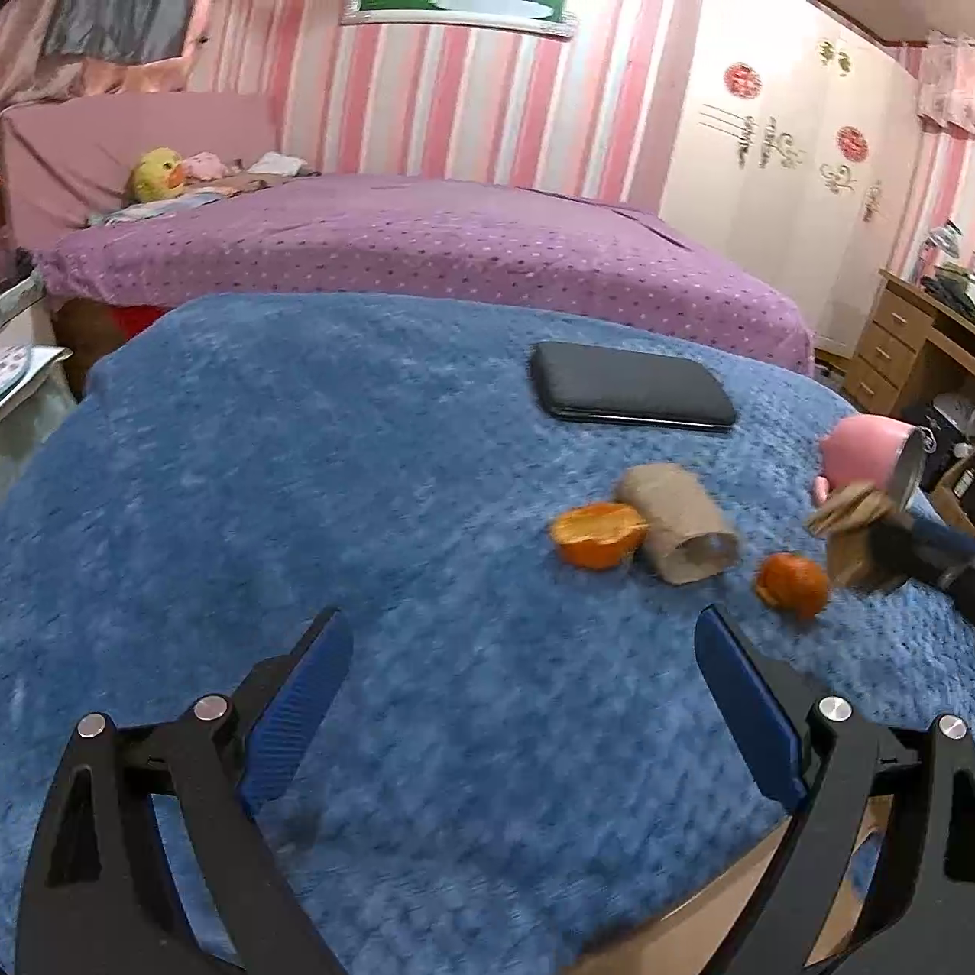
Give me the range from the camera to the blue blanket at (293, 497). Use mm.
205mm
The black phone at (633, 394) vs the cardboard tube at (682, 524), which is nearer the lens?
the cardboard tube
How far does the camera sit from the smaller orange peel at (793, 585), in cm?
19.8cm
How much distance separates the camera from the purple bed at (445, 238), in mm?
843mm
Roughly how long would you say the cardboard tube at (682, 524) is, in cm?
6.3cm
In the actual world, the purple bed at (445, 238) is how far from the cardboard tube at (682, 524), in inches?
33.5in
